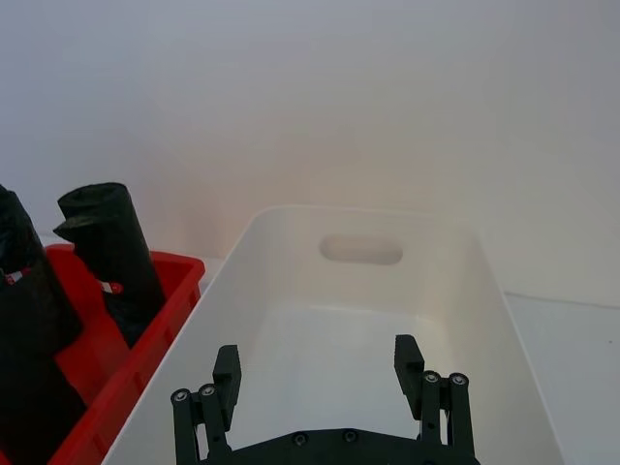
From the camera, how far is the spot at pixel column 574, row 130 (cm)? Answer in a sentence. The camera is separated from the spot at pixel column 574, row 130 by 31 cm.
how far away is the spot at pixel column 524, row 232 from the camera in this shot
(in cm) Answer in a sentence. The depth of the spot at pixel column 524, row 232 is 37 cm.
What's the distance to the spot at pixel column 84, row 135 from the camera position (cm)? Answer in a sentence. From where the picture was taken, the spot at pixel column 84, row 135 is about 43 cm away.
